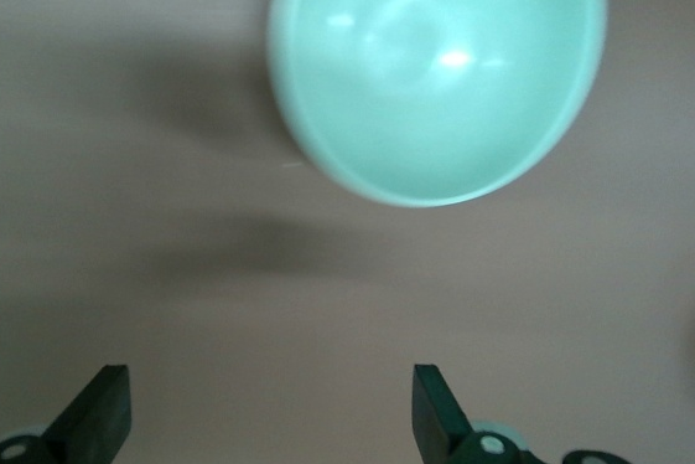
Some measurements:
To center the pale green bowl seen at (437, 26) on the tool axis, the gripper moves 7.5 centimeters right and 13.6 centimeters up.
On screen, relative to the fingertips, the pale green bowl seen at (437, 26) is higher.
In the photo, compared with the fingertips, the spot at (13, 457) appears lower.
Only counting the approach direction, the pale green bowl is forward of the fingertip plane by 7.9 centimeters.
